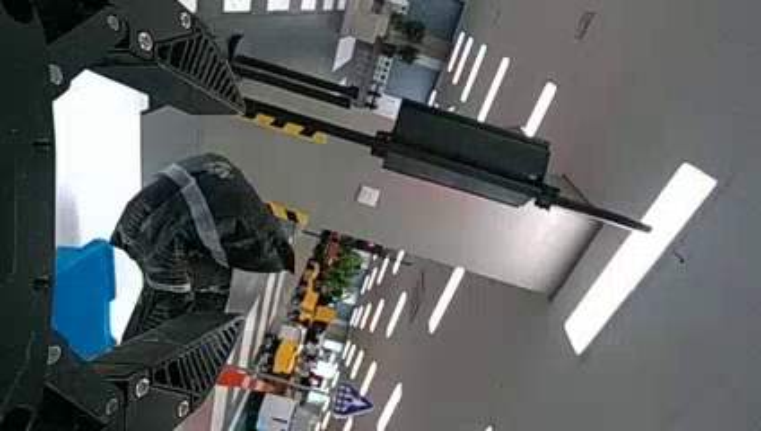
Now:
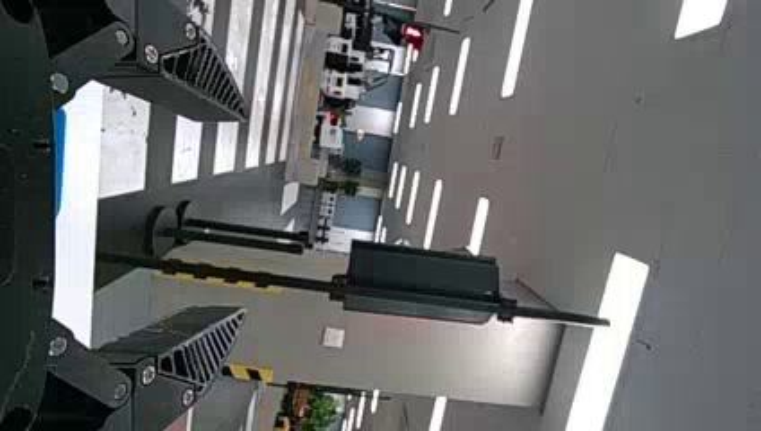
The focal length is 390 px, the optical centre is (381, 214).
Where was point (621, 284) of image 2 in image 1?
[678, 195]
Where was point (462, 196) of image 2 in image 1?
[527, 78]
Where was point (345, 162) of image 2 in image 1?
[408, 24]
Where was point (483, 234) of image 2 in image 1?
[541, 121]
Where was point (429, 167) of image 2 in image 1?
[498, 43]
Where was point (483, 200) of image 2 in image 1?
[550, 85]
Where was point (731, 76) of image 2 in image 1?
out of view
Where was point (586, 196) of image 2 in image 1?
[672, 94]
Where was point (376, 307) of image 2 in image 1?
[415, 171]
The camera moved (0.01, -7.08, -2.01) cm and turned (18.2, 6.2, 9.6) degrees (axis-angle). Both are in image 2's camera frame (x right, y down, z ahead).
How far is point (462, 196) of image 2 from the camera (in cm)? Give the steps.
In image 1: (527, 78)
Lens distortion: small
Without the rotation = (527, 78) rotated by (-18.2, -6.2, -9.6) degrees = (461, 192)
Shift in y = 192 - 196 = -4 px, too small to triangulate
Estimated depth: about 540.0 cm
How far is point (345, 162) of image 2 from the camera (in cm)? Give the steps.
In image 1: (408, 24)
Lens distortion: small
Without the rotation = (408, 24) rotated by (-18.2, -6.2, -9.6) degrees = (346, 162)
Shift in x = 346 - 345 = 1 px, too small to triangulate
Estimated depth: about 1095.9 cm
